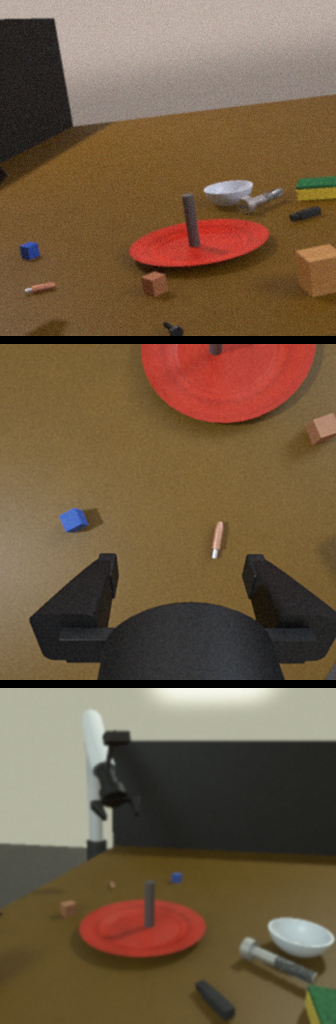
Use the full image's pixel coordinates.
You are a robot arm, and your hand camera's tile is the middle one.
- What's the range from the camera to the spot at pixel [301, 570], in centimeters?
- 31.6 centimeters
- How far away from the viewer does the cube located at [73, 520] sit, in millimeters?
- 329 millimeters
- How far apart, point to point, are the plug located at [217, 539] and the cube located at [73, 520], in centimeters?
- 16.6 centimeters
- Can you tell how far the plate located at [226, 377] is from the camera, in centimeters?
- 35.1 centimeters
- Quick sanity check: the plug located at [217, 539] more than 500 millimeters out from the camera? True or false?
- false
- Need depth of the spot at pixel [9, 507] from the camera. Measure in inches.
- 14.3 inches
